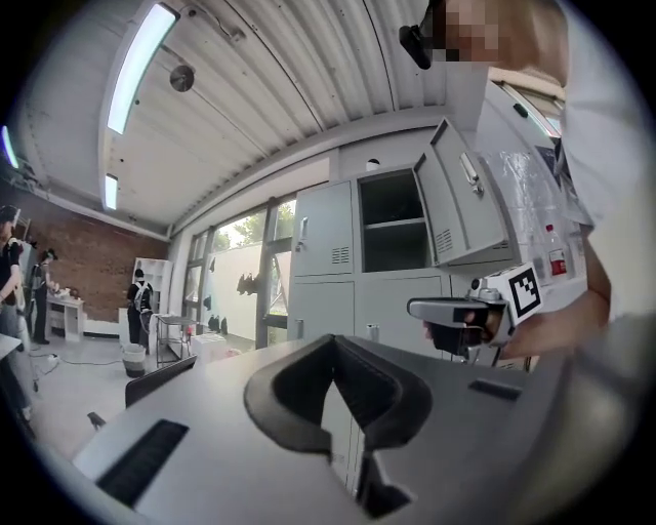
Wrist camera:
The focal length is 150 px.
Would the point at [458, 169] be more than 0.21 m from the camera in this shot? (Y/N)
Y.
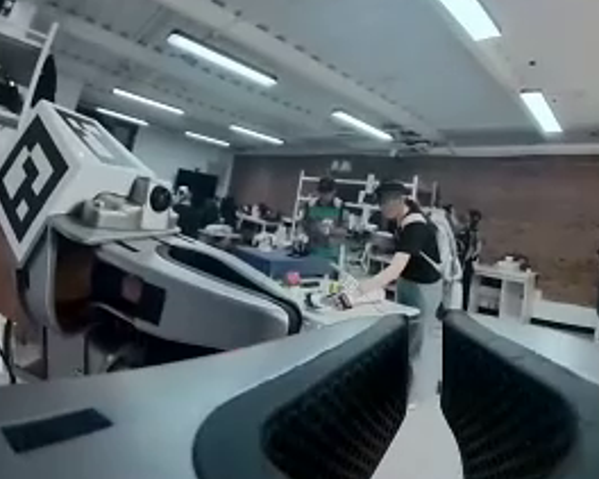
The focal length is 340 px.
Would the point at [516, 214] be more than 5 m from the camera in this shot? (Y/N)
N.
